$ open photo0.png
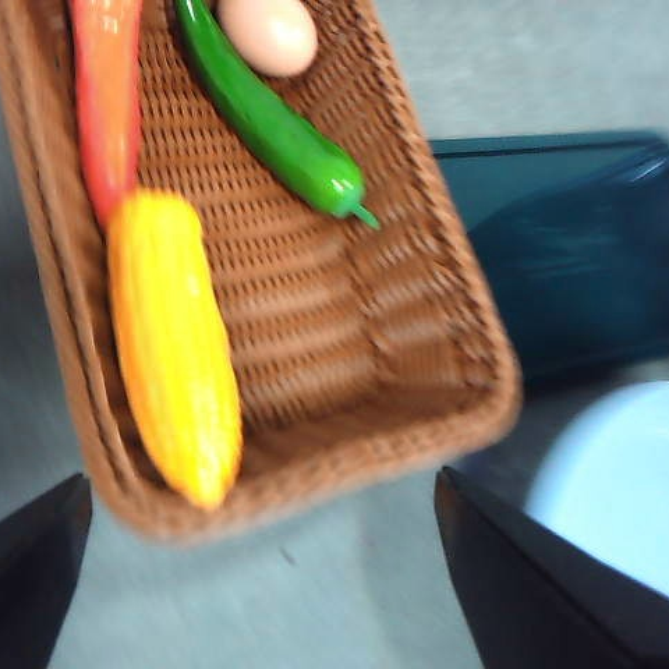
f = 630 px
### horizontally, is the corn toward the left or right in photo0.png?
Left

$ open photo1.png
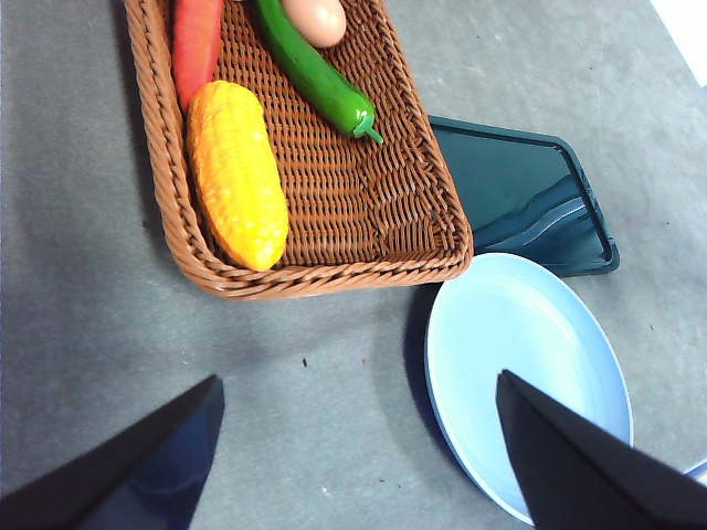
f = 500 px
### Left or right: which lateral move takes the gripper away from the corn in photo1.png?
Right

